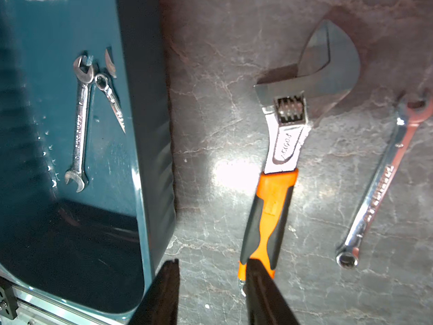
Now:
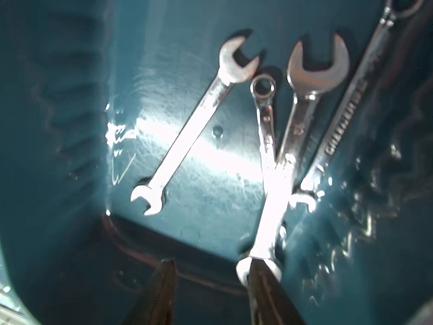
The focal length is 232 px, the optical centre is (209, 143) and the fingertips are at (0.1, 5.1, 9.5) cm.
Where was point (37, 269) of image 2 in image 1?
[6, 241]
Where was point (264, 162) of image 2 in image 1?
[125, 132]
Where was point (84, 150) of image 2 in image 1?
[26, 152]
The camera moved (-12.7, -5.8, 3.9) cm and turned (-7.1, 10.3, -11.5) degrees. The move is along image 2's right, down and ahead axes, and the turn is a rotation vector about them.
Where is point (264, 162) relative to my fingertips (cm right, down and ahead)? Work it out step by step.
Same point in image 1: (125, 132)
Lens distortion: small
Corrected for the turn = (125, 132) rotated by (7.1, -10.3, 11.5) degrees = (80, 78)
Parallax in x = 80 − 264 = -184 px
Pixels from centre = 80 − 209 = -129 px
Depth = (focal length × move right − pixels from centre × move ahead) ÷ parallax = (232 × (-12.7) − (-129) × 3.9) ÷ (-184) = (-2946.4 − (-503.1)) ÷ (-184) = -2443.3 ÷ (-184) = 13.3 cm
Right of the camera = (x − centre x) × depth ÷ focal length = (264 − 209) × 13.3 ÷ 232 = 3.2 cm
Down from the camera = (y − centre y) × depth ÷ focal length = (162 − 143) × 13.3 ÷ 232 = 1.1 cm
Offset = (right, down, depth) − fingertips = (3.2, 1.1, 13.3) − (0.1, 5.1, 9.5) = (3.1, -4.0, 3.8) cm
Between the fingers? no
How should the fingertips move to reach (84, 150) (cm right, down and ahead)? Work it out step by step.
Same point in image 1: (26, 152)
Lens distortion: small
Corrected for the turn = (26, 152) rotated by (7.1, -10.3, 11.5) degrees = (-52, 73)
Parallax in x = -52 − 84 = -136 px
Pixels from centre = -52 − 209 = -261 px
Depth = (focal length × move right − pixels from centre × move ahead) ÷ parallax = (232 × (-12.7) − (-261) × 3.9) ÷ (-136) = (-2946.4 − (-1017.9)) ÷ (-136) = -1928.5 ÷ (-136) = 14.2 cm
Right of the camera = (x − centre x) × depth ÷ focal length = (84 − 209) × 14.2 ÷ 232 = -7.7 cm
Down from the camera = (y − centre y) × depth ÷ focal length = (150 − 143) × 14.2 ÷ 232 = 0.4 cm
Offset = (right, down, depth) − fingertips = (-7.7, 0.4, 14.2) − (0.1, 5.1, 9.5) = (-7.8, -4.7, 4.7) cm
Between the fingers? no
